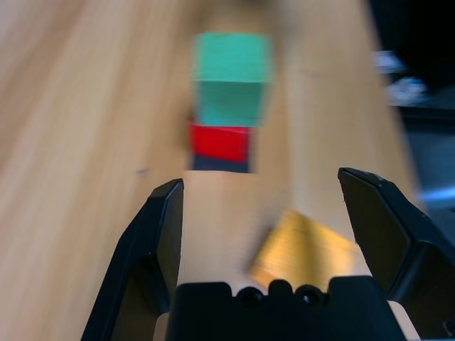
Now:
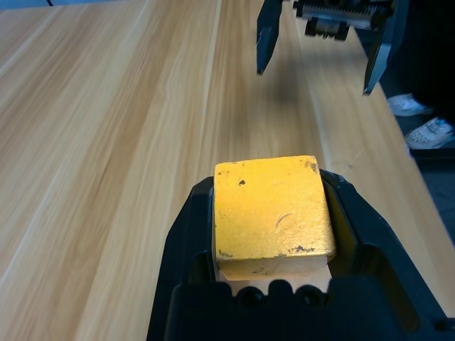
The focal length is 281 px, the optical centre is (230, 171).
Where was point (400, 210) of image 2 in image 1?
[360, 123]
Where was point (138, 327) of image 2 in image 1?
[56, 222]
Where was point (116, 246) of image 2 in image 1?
[38, 138]
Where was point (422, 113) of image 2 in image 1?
[397, 71]
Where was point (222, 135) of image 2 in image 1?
[178, 32]
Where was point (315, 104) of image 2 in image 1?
[287, 10]
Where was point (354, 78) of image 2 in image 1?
out of view
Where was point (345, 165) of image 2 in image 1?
[310, 74]
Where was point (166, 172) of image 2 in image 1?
[107, 65]
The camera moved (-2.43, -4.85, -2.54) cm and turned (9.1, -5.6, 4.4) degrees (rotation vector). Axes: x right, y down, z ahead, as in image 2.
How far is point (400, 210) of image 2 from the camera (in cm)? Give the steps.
Same point in image 1: (360, 123)
Lens distortion: small
Without the rotation = (360, 123) rotated by (-9.1, 5.6, -4.4) degrees = (390, 156)
Parallax in y = 156 - 210 = -54 px
Pixels from centre = 156 - 171 = -15 px
Depth = (focal length · move down - pixels from centre · move ahead) / parallax = (281 · (-4.85) - (-15) · (-2.54)) / (-54) = (-1362.85 - 38.1) / (-54) = -1400.95 / (-54) = 25.9 cm
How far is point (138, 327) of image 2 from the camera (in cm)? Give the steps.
Same point in image 1: (56, 222)
Lens distortion: small
Without the rotation = (56, 222) rotated by (-9.1, 5.6, -4.4) degrees = (91, 278)
Parallax in y = 278 - 327 = -49 px
Pixels from centre = 278 - 171 = 107 px
Depth = (focal length · move down - pixels from centre · move ahead) / parallax = (281 · (-4.85) - 107 · (-2.54)) / (-49) = (-1362.85 - (-271.78)) / (-49) = -1091.07 / (-49) = 22.3 cm
